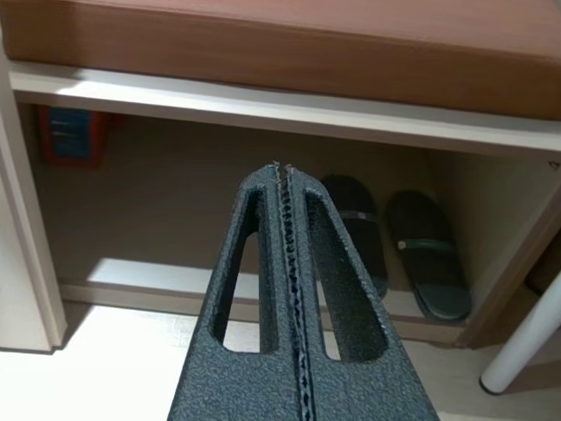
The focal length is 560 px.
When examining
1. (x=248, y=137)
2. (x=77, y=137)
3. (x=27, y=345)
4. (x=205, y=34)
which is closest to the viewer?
(x=205, y=34)

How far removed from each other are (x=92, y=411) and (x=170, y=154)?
1.710 feet

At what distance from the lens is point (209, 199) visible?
3.489ft

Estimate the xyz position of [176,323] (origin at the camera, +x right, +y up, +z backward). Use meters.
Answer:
(-0.177, -0.191, -0.939)

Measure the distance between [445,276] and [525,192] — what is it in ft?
0.693

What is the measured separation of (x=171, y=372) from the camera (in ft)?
2.867

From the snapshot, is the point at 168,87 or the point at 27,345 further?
the point at 27,345

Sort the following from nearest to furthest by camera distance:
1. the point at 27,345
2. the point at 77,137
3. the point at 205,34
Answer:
the point at 205,34, the point at 27,345, the point at 77,137

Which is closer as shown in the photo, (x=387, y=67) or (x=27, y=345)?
(x=387, y=67)

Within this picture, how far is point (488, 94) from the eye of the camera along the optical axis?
0.701m

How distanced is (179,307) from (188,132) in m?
0.402

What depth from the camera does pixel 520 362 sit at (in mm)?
861

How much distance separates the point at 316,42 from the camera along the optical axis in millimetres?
656

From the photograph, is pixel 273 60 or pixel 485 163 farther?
pixel 485 163

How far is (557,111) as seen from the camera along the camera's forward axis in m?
0.717

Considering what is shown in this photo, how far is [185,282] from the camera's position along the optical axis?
0.933 metres

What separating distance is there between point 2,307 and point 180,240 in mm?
321

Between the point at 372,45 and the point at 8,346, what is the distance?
690 millimetres

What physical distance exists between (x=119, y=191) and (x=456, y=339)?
648 mm

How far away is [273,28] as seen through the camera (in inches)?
25.39

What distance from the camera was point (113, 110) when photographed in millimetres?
659

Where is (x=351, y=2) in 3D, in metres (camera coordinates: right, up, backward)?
(0.084, 0.249, -0.686)

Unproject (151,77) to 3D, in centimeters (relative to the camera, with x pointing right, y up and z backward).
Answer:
(-16.0, 16.4, -68.5)
